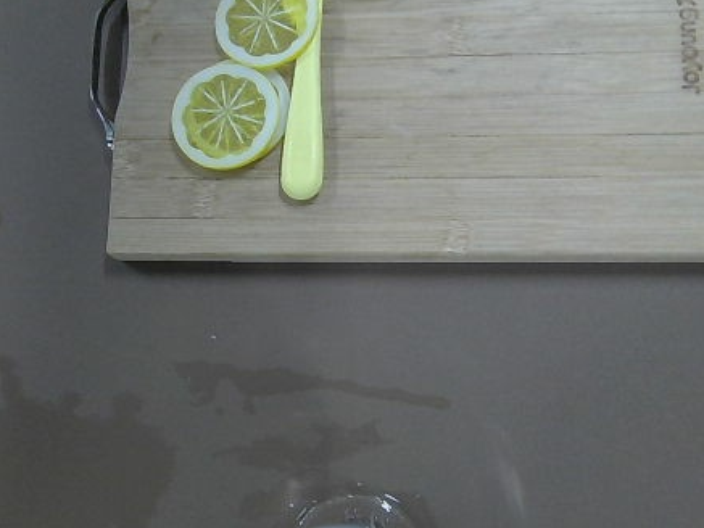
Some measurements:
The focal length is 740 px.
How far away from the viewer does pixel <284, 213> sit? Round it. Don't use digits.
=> thirty-nine centimetres
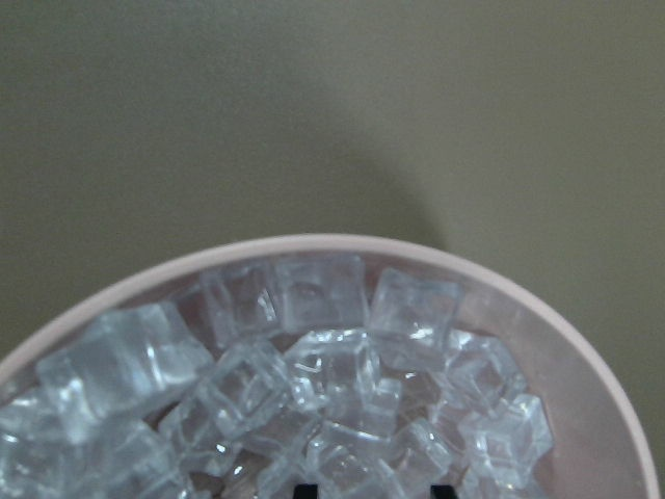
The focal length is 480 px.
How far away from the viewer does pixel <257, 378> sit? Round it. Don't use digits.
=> sixteen centimetres
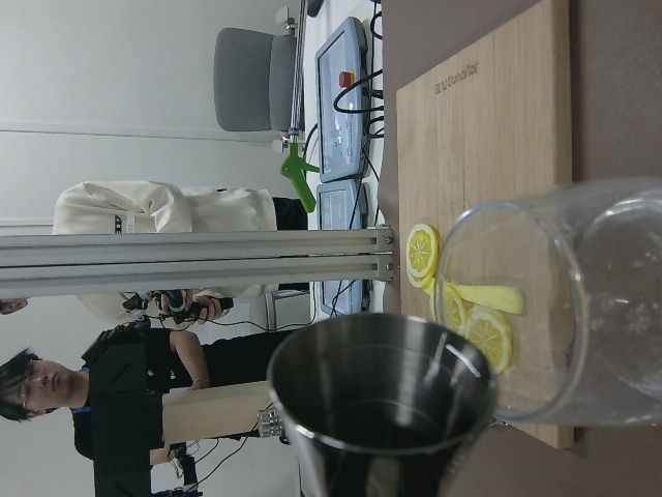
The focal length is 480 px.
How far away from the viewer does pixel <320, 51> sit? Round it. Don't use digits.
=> one hundred seven centimetres
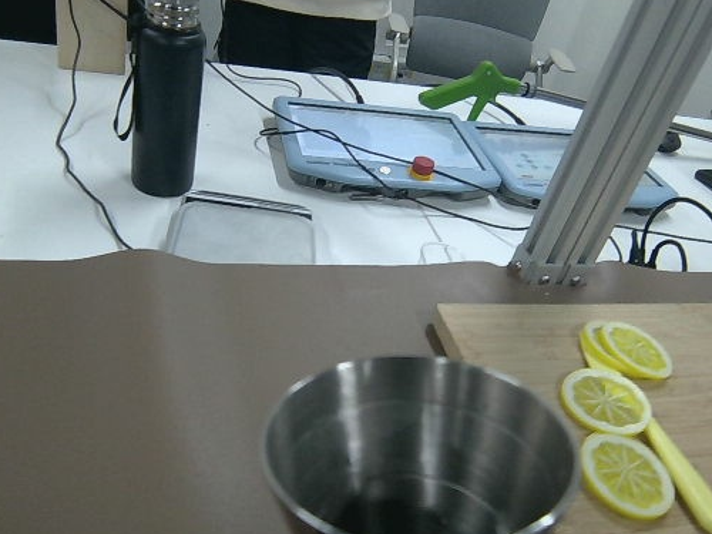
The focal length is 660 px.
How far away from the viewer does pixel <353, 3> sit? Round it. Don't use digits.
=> one hundred thirty-two centimetres
